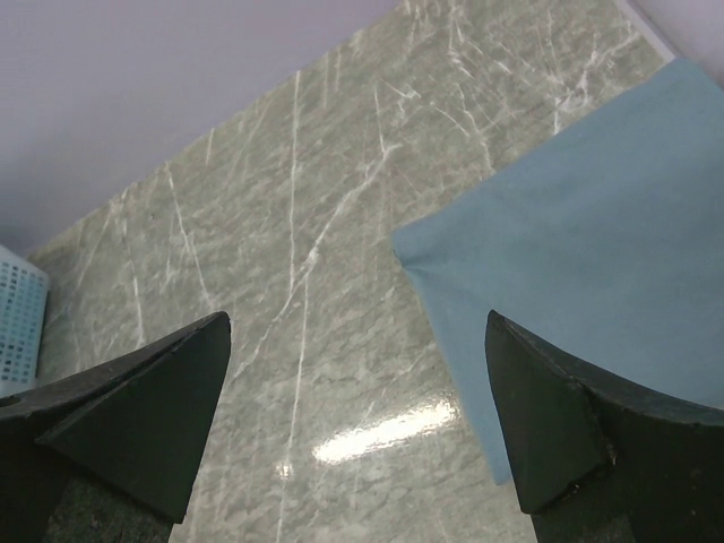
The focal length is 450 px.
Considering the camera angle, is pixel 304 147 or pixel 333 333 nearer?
pixel 333 333

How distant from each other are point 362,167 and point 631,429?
444 millimetres

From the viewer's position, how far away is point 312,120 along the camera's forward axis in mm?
544

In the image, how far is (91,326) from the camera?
61.2 cm

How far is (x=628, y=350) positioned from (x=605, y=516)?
260 mm

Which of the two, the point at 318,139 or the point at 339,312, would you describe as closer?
the point at 339,312

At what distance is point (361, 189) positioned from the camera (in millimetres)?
476

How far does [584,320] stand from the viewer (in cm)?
31.4

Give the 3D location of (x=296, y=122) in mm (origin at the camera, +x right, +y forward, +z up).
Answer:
(-92, 555, 183)

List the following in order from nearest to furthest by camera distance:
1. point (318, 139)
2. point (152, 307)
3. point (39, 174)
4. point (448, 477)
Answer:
point (448, 477) < point (318, 139) < point (152, 307) < point (39, 174)

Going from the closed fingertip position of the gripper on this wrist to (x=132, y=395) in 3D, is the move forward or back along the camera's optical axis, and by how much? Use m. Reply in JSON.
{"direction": "back", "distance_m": 0.059}

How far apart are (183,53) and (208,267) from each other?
257 mm

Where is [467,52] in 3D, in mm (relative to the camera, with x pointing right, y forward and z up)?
(103, 471, 231)

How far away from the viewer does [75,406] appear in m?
0.075

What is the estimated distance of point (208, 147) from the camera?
2.034ft

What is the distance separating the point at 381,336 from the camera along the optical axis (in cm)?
41.1

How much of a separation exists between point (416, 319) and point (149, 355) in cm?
31.3

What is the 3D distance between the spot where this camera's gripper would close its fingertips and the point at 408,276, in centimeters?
23.6

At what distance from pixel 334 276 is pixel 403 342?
105 mm

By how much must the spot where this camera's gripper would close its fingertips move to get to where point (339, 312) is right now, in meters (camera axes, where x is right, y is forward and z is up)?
(-0.025, 0.290, -0.024)

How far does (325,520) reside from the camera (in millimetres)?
380

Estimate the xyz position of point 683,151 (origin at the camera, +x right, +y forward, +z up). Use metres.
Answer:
(0.229, 0.322, 0.087)

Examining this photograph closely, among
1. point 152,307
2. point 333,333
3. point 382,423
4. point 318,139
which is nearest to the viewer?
point 382,423

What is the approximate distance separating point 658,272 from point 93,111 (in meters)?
0.642

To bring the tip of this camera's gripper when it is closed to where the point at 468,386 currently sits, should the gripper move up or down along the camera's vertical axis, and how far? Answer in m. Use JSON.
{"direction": "down", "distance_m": 0.067}

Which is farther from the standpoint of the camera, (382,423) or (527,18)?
(527,18)

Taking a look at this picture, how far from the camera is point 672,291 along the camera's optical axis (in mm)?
298
